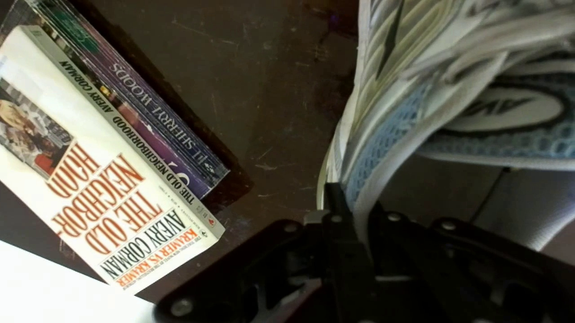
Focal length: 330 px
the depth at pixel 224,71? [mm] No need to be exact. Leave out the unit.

227

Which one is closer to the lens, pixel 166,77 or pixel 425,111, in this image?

pixel 425,111

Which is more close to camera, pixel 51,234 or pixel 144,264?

pixel 144,264

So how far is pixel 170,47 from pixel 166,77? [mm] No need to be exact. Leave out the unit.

21

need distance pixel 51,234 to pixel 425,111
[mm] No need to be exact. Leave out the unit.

366

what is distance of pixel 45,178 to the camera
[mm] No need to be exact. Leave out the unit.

232

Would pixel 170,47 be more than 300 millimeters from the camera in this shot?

no

